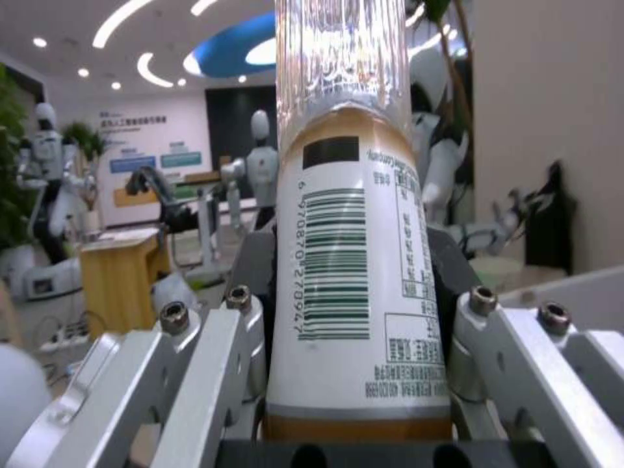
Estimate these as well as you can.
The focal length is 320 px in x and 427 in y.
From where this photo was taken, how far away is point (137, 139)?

Approx. 546.6 centimetres.

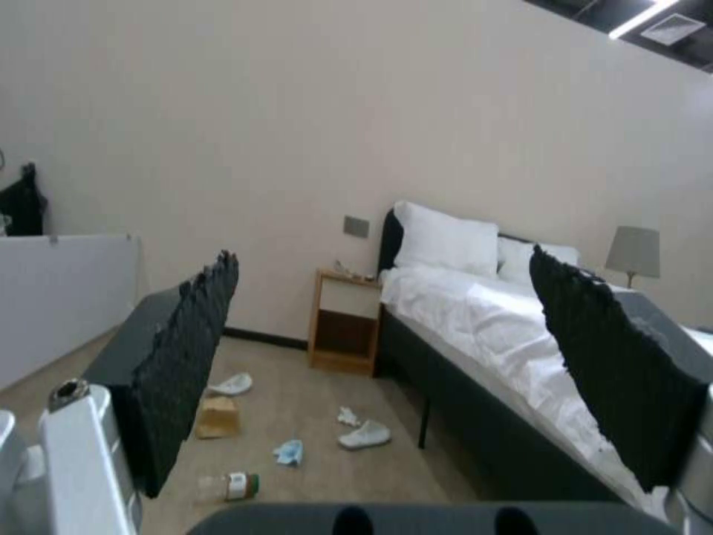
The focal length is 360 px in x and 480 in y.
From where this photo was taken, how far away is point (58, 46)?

Approx. 211.5 centimetres.

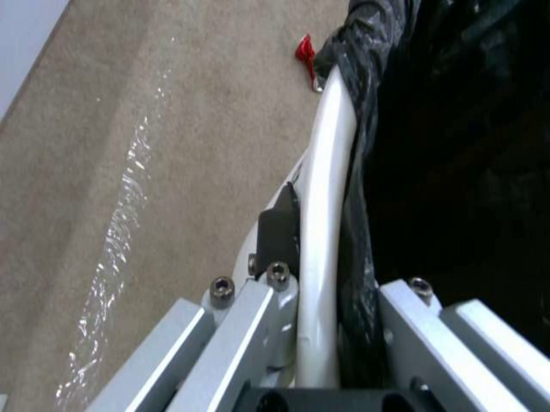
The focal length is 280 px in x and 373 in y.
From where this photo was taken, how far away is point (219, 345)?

Approx. 7.1 centimetres.

